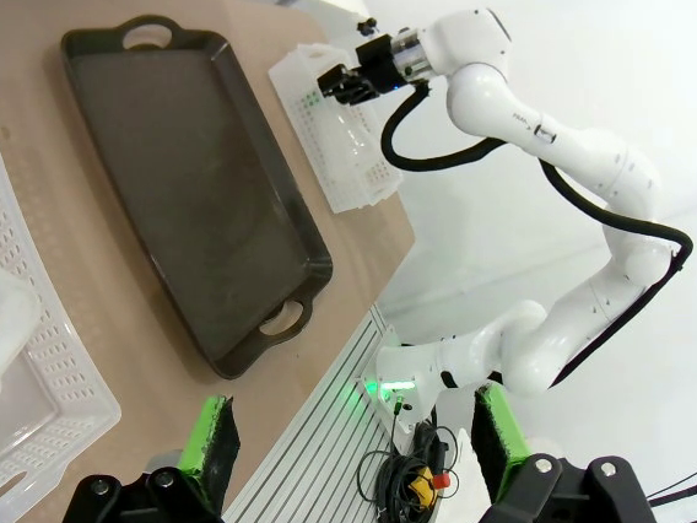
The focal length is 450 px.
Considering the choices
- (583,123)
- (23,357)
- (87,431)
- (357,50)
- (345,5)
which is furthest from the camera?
(583,123)

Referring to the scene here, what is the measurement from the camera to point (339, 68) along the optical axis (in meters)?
0.68

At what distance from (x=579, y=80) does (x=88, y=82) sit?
1.51m

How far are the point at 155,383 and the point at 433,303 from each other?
157.8cm

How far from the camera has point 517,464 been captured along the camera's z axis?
0.09 metres

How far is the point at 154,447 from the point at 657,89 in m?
1.72

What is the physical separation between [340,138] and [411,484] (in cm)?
77.0

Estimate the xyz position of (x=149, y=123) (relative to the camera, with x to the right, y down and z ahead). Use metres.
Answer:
(-0.219, -0.154, 0.442)

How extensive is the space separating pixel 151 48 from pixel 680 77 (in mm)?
1623

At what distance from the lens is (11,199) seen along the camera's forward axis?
225 millimetres

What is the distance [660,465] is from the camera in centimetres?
143.7

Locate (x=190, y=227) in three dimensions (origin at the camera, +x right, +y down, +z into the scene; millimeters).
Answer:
(-170, -37, 460)

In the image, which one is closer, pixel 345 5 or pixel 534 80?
pixel 345 5

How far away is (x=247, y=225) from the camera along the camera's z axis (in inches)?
21.60

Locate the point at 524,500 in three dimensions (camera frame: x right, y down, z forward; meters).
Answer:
(0.037, 0.049, 0.078)

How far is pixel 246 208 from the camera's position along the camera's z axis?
555 mm

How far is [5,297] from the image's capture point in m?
0.20

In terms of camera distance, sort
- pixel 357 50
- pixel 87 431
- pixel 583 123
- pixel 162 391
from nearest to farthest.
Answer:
1. pixel 87 431
2. pixel 162 391
3. pixel 357 50
4. pixel 583 123

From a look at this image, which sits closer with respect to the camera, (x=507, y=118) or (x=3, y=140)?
(x=3, y=140)

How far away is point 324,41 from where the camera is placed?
968 mm

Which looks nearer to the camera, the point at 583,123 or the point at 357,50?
the point at 357,50

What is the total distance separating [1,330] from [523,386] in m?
0.85

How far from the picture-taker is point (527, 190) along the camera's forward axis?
155.8cm
